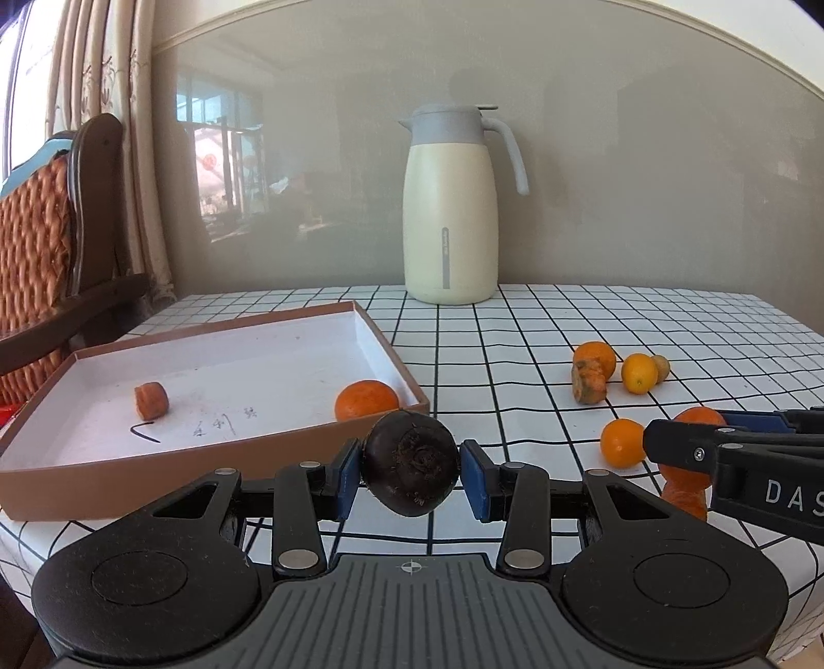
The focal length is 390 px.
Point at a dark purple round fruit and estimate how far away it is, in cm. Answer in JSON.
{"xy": [411, 463], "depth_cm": 13.4}
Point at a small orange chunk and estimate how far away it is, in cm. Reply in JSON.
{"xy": [151, 400], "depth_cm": 26.5}
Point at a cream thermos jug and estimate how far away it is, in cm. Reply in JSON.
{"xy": [451, 206], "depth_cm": 45.6}
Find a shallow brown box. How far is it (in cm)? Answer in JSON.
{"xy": [217, 453], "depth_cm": 18.2}
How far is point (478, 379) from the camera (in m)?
0.331
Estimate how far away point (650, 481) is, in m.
0.200
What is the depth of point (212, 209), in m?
0.612
